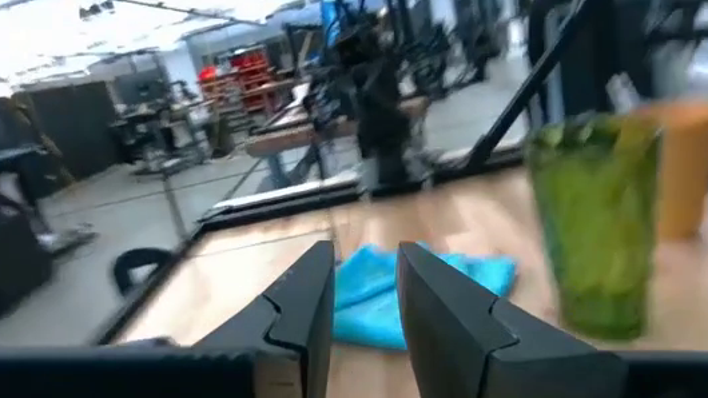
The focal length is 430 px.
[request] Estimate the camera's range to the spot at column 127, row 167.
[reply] ~5233 mm
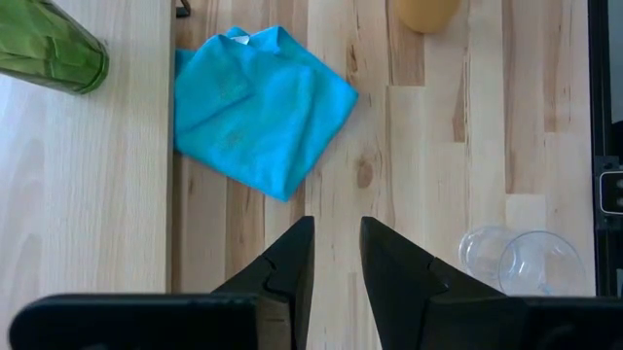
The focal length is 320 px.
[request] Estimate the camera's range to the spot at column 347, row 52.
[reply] ~355 mm
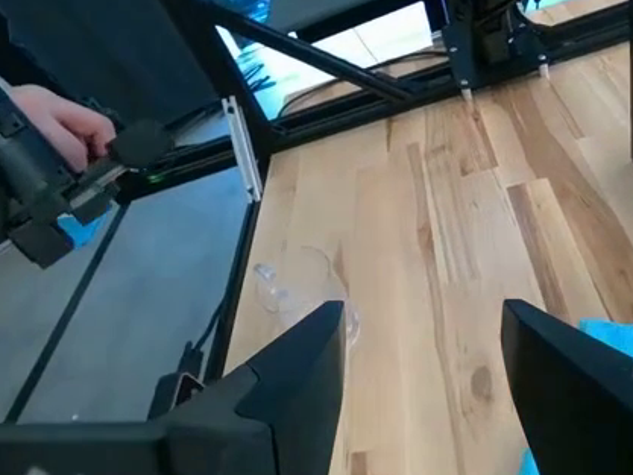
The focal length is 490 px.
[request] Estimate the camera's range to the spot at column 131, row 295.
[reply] ~2295 mm
